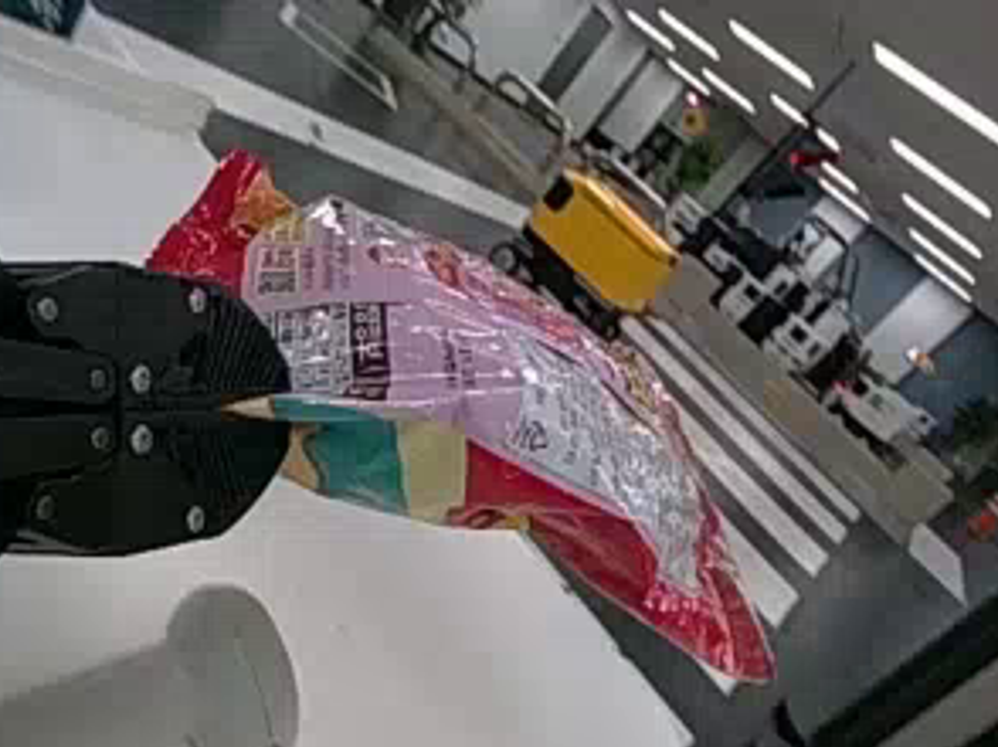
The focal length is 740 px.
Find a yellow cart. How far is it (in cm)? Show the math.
Position in the image: (588, 256)
Opposite edges: (534, 210), (644, 310)
Size in the image = sqrt((644 - 534)^2 + (310 - 210)^2) = 149 px
True size: about 79.0 cm
Distance = focal length * true size / size in the image = 740 * 79.0 / 149 = 392.3 cm
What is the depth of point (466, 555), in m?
0.52
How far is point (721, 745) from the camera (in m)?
2.00
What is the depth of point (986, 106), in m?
5.04
